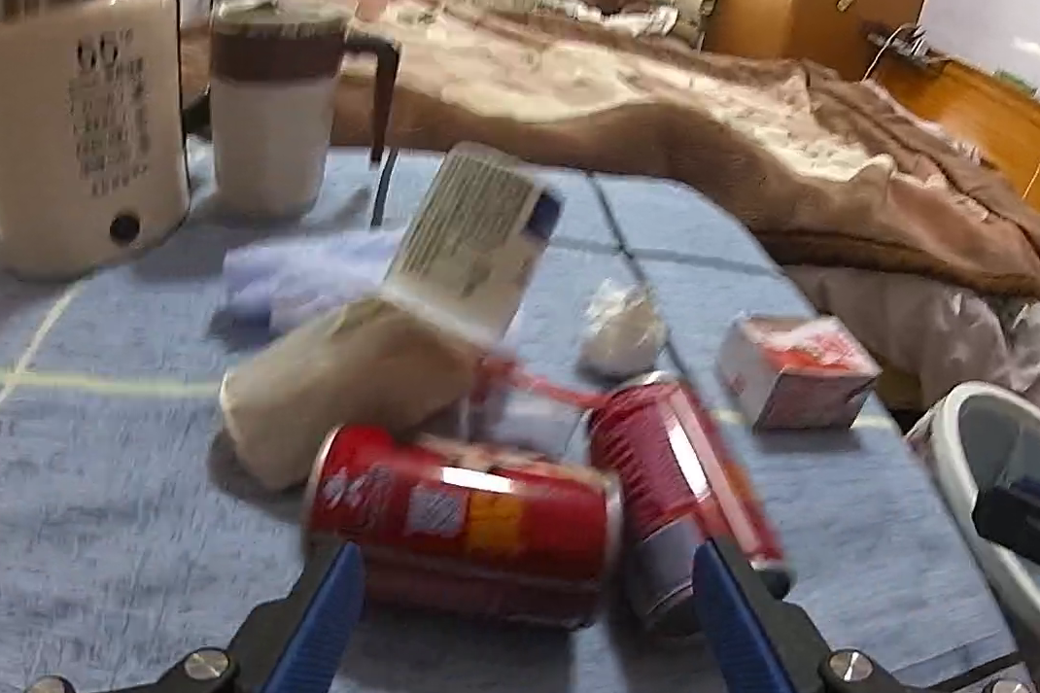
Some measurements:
Does moving the can at (466, 529) a short way to the left in the image take it farther from the cream kettle at (72, 55)?
1: yes 2: no
2
Which side of the can at (466, 529) is the cream kettle at (72, 55) on, left or right?
1: right 2: left
2
